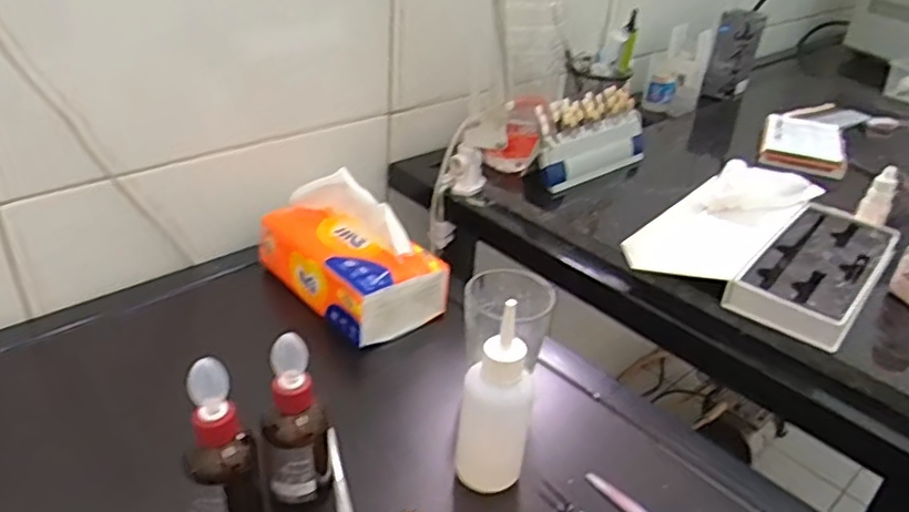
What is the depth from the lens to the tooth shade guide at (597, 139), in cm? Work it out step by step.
Edges: (536, 161), (641, 120)
Actual size across the line of sight ≈ 12.8 cm
Size in the image = sqrt((641 - 536)^2 + (161 - 120)^2) = 113 px
Focal length ≈ 670 px
Depth = focal length * actual size / size in the image = 670 * 12.8 / 113 = 75.9 cm
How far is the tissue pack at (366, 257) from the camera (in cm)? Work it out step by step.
Edges: (292, 193), (433, 320)
Actual size across the line of sight ≈ 17.7 cm
Size in the image = sqrt((433 - 292)^2 + (320 - 193)^2) = 190 px
Depth = focal length * actual size / size in the image = 670 * 17.7 / 190 = 62.4 cm
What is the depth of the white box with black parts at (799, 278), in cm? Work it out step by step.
Edges: (728, 281), (848, 332)
Actual size across the line of sight ≈ 11.6 cm
Size in the image = sqrt((848 - 728)^2 + (332 - 281)^2) = 130 px
Depth = focal length * actual size / size in the image = 670 * 11.6 / 130 = 59.8 cm
